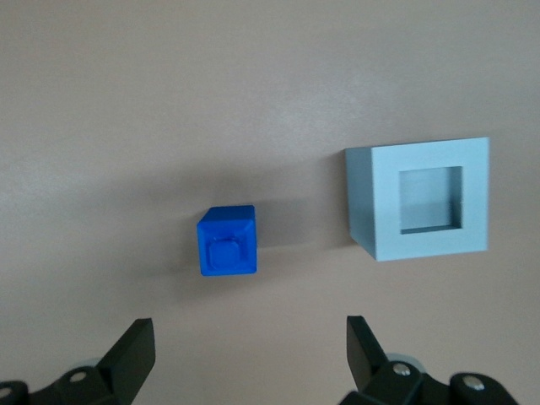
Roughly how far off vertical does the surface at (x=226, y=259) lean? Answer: 80 degrees.
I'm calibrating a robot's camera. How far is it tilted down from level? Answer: 81 degrees.
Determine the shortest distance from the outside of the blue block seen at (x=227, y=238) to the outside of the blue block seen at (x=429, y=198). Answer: 90 mm.
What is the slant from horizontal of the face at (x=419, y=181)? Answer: 3 degrees.
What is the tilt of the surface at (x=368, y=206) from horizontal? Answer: 88 degrees.
